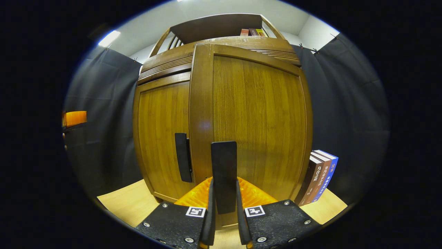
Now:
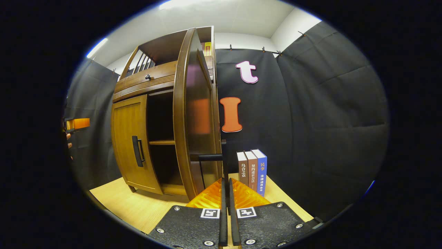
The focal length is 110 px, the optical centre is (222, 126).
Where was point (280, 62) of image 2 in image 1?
[319, 60]
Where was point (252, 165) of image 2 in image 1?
[325, 167]
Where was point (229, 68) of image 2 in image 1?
hidden
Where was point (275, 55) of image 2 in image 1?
[312, 52]
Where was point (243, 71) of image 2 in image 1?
hidden
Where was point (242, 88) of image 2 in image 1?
hidden
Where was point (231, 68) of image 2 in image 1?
hidden
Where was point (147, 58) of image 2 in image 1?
[180, 41]
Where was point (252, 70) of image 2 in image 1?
hidden
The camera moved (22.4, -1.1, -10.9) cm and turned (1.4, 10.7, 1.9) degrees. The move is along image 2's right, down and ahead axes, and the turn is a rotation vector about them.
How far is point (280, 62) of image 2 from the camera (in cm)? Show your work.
Same point in image 1: (319, 60)
Lens distortion: too large to triangulate
Depth by eye ≈ 86.5 cm
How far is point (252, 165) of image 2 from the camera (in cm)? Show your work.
Same point in image 1: (325, 167)
Lens distortion: too large to triangulate
Depth by eye ≈ 42.6 cm
